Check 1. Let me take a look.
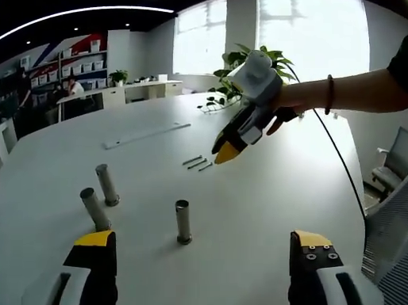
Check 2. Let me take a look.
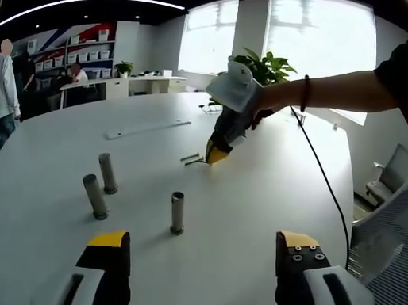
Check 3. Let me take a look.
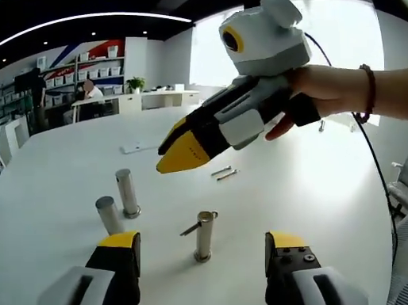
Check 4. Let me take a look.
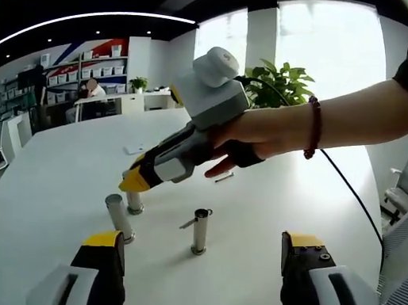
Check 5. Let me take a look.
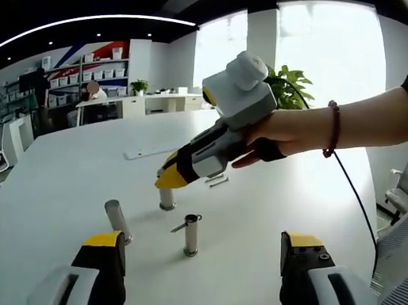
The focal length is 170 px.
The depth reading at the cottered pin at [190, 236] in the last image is 6.7 inches.
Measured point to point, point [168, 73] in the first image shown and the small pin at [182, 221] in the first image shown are 189.3 inches apart.
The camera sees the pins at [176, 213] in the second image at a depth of 7.2 inches.
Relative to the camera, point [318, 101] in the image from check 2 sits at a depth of 9.1 inches.
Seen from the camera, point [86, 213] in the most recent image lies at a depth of 8.7 inches.
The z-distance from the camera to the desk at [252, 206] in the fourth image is 10.3 inches.
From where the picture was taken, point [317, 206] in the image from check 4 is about 10.1 inches away.
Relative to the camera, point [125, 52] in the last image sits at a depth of 172.1 inches.
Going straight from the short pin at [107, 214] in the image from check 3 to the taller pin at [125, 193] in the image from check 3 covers 2.3 inches.
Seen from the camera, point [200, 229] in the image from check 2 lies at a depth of 8.3 inches.
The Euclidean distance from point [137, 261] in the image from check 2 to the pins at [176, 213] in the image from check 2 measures 3.0 inches.
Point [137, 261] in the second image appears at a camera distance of 6.0 inches.
